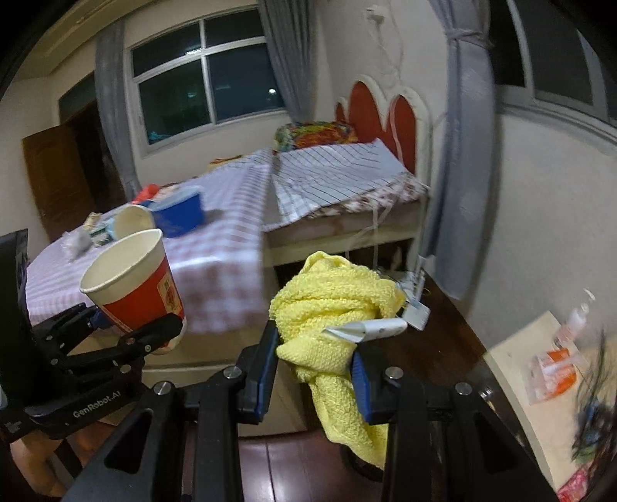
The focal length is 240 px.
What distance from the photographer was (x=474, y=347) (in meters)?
0.766

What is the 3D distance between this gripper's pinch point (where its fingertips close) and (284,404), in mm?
442

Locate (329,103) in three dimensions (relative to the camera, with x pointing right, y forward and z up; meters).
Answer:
(0.185, 1.924, 1.583)

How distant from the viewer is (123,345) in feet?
0.346

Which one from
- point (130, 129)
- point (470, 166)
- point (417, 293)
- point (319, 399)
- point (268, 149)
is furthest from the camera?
point (130, 129)

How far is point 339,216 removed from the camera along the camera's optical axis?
92.7 cm

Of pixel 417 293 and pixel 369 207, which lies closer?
pixel 369 207

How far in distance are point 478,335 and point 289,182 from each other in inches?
45.60

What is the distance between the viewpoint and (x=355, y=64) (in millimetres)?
1185

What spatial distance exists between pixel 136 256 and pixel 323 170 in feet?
4.291

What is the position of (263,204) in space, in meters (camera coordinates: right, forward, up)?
(-0.083, 0.406, 0.107)

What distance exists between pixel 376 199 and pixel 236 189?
655mm

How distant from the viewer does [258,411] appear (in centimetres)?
6.7

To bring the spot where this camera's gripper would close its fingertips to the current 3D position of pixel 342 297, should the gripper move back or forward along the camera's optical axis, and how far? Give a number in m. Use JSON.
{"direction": "back", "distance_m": 0.023}

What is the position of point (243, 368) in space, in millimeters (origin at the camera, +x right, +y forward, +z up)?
(-26, 81, -39)

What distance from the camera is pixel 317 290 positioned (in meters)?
0.109

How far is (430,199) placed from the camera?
96.1 centimetres

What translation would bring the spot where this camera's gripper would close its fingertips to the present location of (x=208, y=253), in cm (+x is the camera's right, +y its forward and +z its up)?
(-10.8, 10.3, 4.9)

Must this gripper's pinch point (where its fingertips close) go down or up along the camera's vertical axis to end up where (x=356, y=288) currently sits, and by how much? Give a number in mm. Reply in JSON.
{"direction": "up", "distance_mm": 26}

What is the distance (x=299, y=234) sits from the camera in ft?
3.115

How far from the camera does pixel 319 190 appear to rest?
3.323ft

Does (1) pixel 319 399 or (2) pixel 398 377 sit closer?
(2) pixel 398 377

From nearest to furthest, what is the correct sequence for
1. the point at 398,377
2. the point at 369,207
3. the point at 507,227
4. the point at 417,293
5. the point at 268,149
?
the point at 398,377
the point at 507,227
the point at 369,207
the point at 417,293
the point at 268,149

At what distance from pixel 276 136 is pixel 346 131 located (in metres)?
0.638

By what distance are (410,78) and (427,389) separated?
1.209 metres

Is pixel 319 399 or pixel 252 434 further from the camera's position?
pixel 252 434

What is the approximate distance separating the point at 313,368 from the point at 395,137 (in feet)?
3.979
